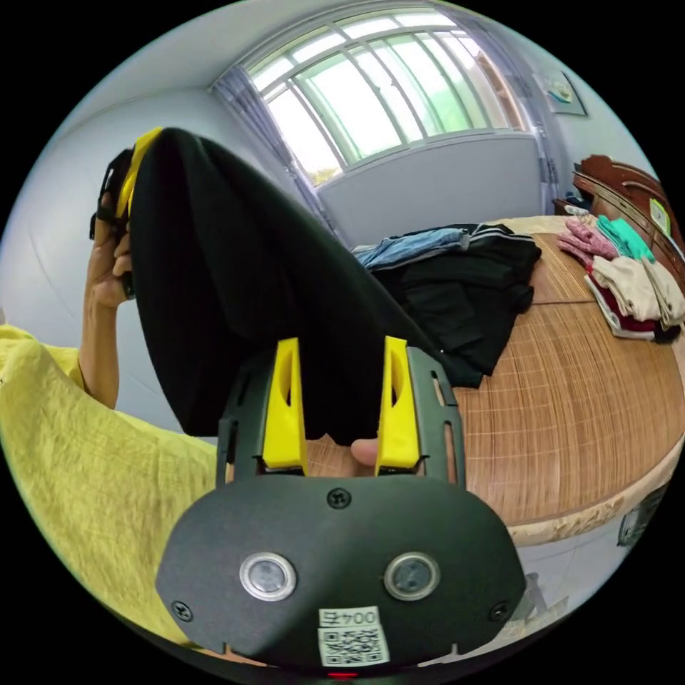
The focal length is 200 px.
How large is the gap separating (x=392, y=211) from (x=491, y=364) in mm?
2634

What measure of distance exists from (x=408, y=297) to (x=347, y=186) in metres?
2.533

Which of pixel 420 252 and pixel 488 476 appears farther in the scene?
pixel 420 252

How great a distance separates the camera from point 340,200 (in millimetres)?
2503

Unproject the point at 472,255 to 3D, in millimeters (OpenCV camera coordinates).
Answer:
(625, -436, 762)

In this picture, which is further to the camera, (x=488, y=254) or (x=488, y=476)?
(x=488, y=254)

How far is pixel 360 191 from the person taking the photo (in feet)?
7.531

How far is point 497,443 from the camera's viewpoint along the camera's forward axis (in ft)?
1.546

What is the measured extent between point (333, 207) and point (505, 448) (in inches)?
132.24

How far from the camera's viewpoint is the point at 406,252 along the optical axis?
3.035 feet

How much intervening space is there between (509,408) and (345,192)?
10.271ft

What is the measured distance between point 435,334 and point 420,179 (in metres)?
2.456

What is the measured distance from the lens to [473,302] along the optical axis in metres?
0.718

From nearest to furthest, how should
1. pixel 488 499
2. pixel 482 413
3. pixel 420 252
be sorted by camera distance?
pixel 488 499 < pixel 482 413 < pixel 420 252

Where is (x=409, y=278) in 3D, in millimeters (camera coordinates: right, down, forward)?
(325, -330, 882)

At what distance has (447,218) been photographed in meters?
2.123

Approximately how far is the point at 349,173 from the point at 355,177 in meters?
0.111

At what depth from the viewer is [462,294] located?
74.2 cm

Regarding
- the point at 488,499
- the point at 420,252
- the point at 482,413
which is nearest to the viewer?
the point at 488,499

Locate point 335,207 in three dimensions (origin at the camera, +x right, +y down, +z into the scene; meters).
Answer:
(-0.088, -2.156, 2.604)

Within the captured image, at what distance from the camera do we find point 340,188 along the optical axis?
2.354m

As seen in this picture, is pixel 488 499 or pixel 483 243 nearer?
pixel 488 499

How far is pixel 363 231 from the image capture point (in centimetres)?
275.9
